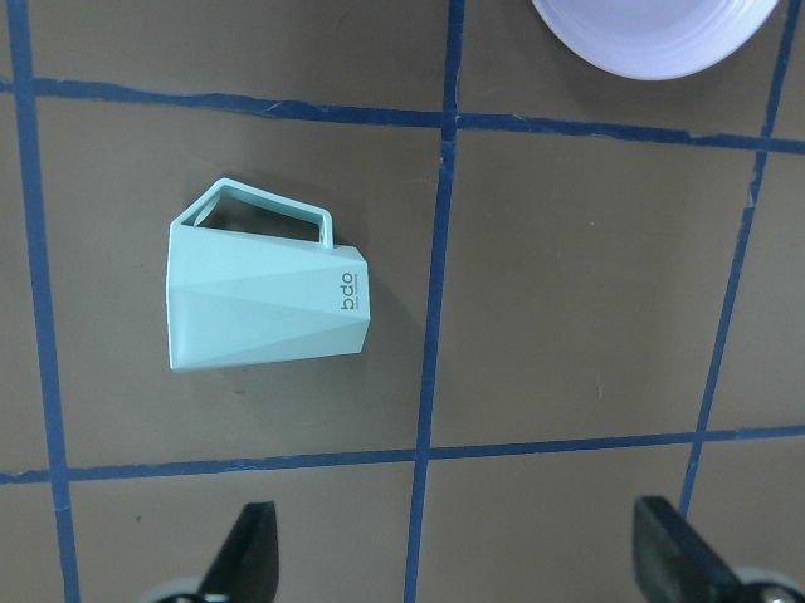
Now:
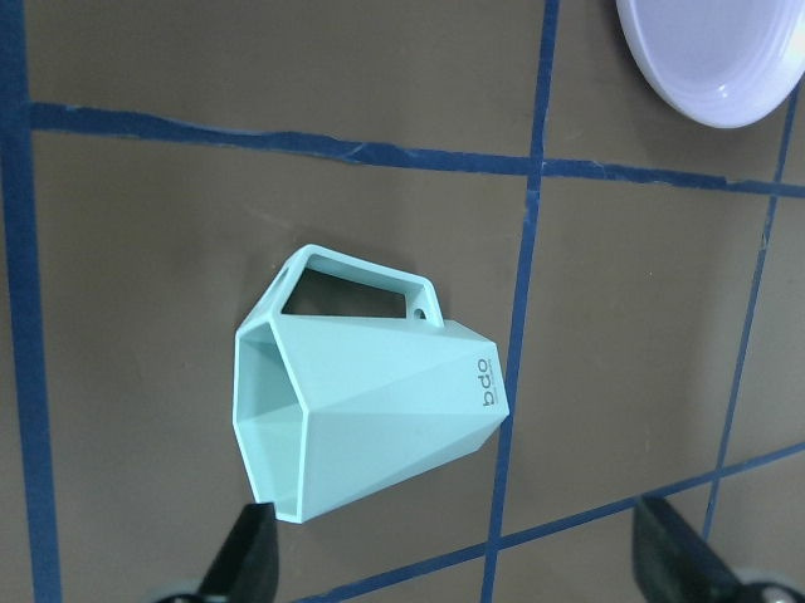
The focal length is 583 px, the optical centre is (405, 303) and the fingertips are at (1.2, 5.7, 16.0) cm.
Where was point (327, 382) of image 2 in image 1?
[193, 270]
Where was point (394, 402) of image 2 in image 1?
[250, 292]
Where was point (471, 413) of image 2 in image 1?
[327, 312]
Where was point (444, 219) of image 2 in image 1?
[357, 164]
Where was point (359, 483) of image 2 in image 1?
[220, 349]
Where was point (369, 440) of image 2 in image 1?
[226, 317]
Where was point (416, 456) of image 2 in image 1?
[274, 338]
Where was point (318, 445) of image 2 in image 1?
[179, 313]
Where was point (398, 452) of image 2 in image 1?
[255, 332]
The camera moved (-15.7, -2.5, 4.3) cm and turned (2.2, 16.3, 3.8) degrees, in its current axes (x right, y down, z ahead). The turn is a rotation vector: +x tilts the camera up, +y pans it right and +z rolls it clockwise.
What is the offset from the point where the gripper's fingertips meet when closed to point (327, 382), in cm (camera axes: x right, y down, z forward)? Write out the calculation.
Same point in image 1: (193, 270)
Lens distortion: small
With the camera's turn undone = (193, 270) rotated by (-2.2, -16.3, -3.8) degrees = (-24, 312)
Parallax in x = -24 - 327 = -351 px
Pixels from centre = -24 - 405 = -429 px
Depth = (focal length * move right - pixels from centre * move ahead) / parallax = (583 * (-15.7) - (-429) * 4.3) / (-351) = (-9153.1 - (-1844.7)) / (-351) = -7308.4 / (-351) = 20.8 cm
Right of the camera = (x - centre x) * depth / focal length = (327 - 405) * 20.8 / 583 = -2.8 cm
Down from the camera = (y - centre y) * depth / focal length = (382 - 303) * 20.8 / 583 = 2.8 cm
From the fingertips = (right, down, depth) - fingertips = (-2.8, 2.8, 20.8) - (1.2, 5.7, 16.0) = (-4.0, -2.9, 4.8) cm
Between the fingers? no
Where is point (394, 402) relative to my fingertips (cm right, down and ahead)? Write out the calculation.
Same point in image 1: (250, 292)
Lens distortion: small
With the camera's turn undone = (250, 292) rotated by (-2.2, -16.3, -3.8) degrees = (52, 332)
Parallax in x = 52 - 394 = -342 px
Pixels from centre = 52 - 405 = -353 px
Depth = (focal length * move right - pixels from centre * move ahead) / parallax = (583 * (-15.7) - (-353) * 4.3) / (-342) = (-9153.1 - (-1517.9)) / (-342) = -7635.2 / (-342) = 22.3 cm
Right of the camera = (x - centre x) * depth / focal length = (394 - 405) * 22.3 / 583 = -0.4 cm
Down from the camera = (y - centre y) * depth / focal length = (402 - 303) * 22.3 / 583 = 3.8 cm
From the fingertips = (right, down, depth) - fingertips = (-0.4, 3.8, 22.3) - (1.2, 5.7, 16.0) = (-1.6, -1.9, 6.3) cm
Between the fingers? no
